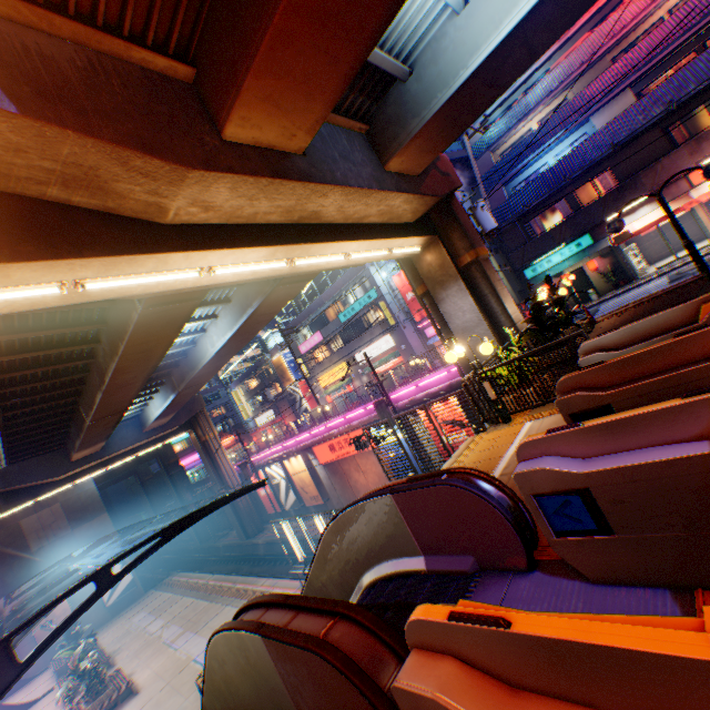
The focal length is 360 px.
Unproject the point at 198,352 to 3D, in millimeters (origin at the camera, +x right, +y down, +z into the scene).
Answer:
(-9507, -168, 21500)

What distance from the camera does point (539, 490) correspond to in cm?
299

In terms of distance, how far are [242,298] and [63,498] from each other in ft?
110

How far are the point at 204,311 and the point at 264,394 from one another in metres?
33.1

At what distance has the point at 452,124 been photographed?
10.3m

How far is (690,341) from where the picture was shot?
11.8 ft

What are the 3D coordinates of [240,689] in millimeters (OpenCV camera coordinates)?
(-1191, 3471, 3684)

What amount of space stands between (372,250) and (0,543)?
1648 inches

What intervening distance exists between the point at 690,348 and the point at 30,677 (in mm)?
46098

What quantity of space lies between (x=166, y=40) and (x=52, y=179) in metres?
3.31

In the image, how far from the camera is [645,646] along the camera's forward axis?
1107 mm

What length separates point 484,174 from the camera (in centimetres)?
2720

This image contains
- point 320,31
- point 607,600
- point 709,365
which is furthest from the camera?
point 320,31

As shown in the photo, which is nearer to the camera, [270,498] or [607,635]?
[607,635]

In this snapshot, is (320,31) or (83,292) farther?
(83,292)

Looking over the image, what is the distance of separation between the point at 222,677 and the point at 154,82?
8.86m

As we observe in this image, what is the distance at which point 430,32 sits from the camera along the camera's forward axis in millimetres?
8852

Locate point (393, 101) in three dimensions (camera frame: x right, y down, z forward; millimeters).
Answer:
(1073, -7107, 9953)

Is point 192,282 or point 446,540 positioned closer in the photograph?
point 446,540

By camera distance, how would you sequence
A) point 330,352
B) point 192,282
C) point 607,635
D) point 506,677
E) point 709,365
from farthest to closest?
1. point 330,352
2. point 192,282
3. point 709,365
4. point 506,677
5. point 607,635

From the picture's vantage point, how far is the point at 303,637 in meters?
2.47

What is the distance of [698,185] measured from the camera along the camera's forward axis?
19094 mm

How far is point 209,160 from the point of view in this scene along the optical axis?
6250 millimetres
